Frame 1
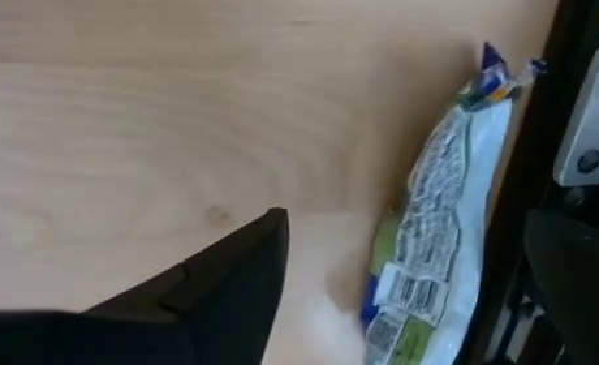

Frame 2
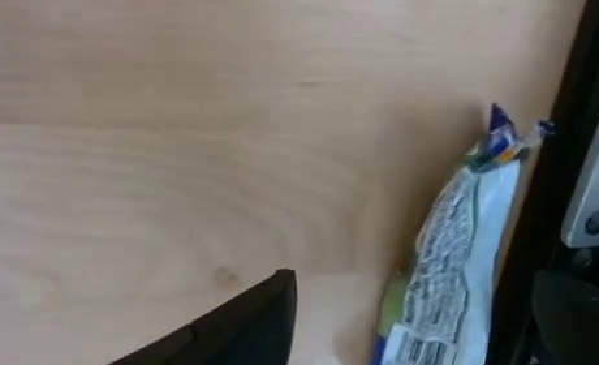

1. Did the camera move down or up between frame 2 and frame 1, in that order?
down
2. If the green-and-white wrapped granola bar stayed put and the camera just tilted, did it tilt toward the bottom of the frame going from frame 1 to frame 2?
no
